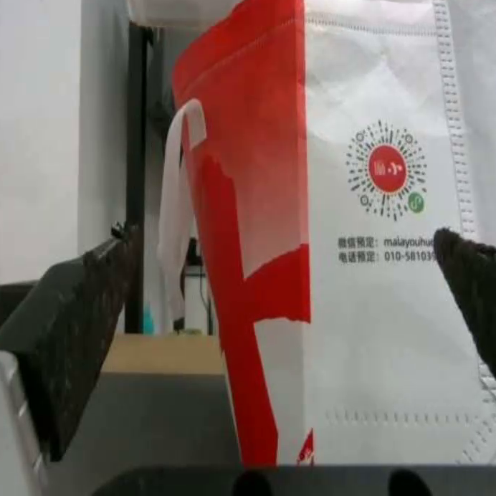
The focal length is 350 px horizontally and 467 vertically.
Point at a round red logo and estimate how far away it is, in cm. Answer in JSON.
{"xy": [388, 169], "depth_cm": 20.4}
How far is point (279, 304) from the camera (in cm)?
20.6
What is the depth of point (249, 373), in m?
0.22
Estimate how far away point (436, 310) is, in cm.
19.3
